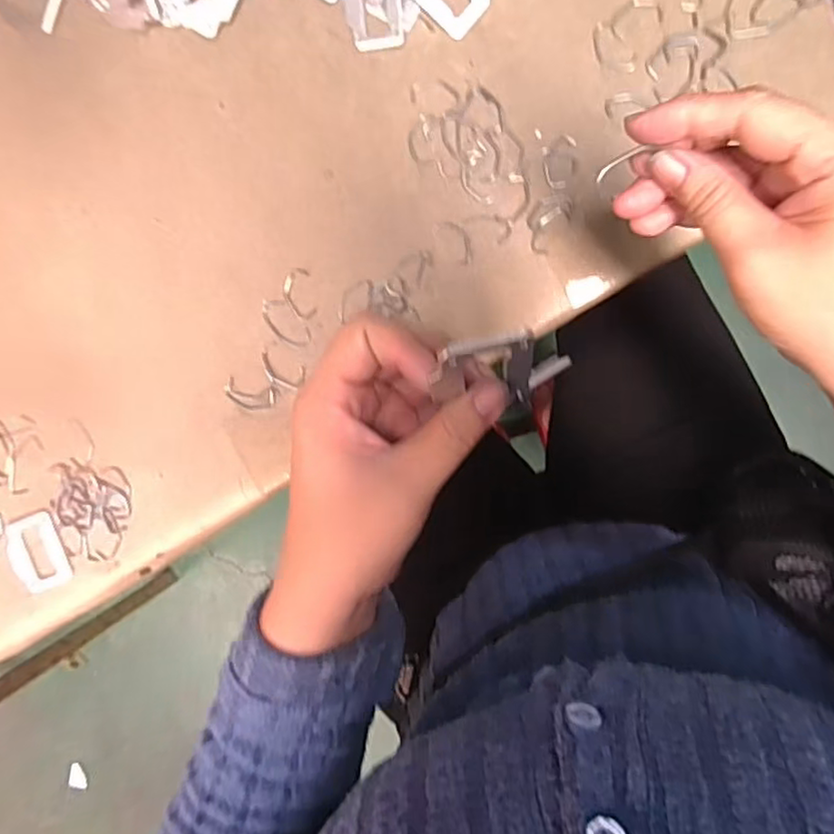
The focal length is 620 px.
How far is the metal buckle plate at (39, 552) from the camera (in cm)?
43.1
